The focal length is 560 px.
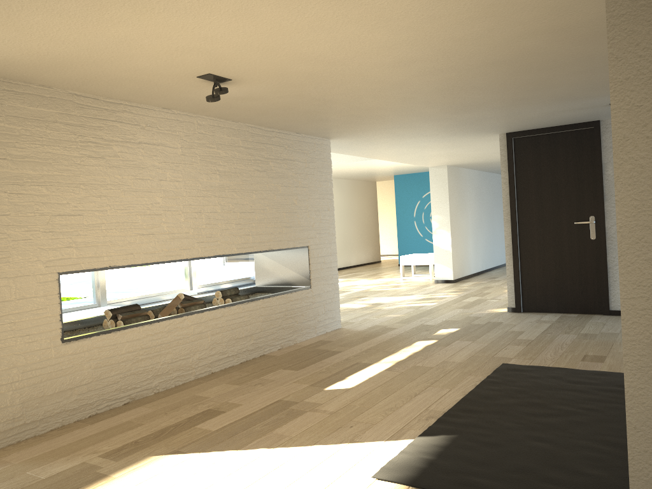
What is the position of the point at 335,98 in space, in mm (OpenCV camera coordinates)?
(65, -977, 3971)

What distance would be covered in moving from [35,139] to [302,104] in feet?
5.87

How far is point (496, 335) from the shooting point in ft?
16.4

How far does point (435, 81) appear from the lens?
3.65 meters

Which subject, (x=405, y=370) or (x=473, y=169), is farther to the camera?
(x=473, y=169)

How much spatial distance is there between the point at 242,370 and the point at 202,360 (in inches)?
12.3

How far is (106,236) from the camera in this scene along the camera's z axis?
11.6 ft

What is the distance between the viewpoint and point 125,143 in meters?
3.67

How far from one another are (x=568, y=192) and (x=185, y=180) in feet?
12.9

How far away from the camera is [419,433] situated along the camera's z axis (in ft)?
9.20

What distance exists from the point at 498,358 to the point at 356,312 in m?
2.73

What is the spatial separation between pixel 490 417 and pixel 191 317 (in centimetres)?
220

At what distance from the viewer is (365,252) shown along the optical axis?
47.9ft

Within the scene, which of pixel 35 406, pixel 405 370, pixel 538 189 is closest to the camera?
pixel 35 406

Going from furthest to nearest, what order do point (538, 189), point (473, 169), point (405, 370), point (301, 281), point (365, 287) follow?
point (473, 169) > point (365, 287) > point (538, 189) > point (301, 281) > point (405, 370)

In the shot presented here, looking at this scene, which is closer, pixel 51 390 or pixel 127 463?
pixel 127 463

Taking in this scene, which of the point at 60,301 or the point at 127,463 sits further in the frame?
the point at 60,301

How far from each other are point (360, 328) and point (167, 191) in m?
2.62

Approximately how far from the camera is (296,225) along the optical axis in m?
5.25

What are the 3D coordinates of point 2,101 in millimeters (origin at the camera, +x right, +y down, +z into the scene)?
(-1730, -725, 3017)

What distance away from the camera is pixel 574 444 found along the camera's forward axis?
2531mm

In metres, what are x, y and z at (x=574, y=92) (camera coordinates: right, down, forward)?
(1.86, -1.09, 4.23)

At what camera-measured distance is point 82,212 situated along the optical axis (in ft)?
11.1
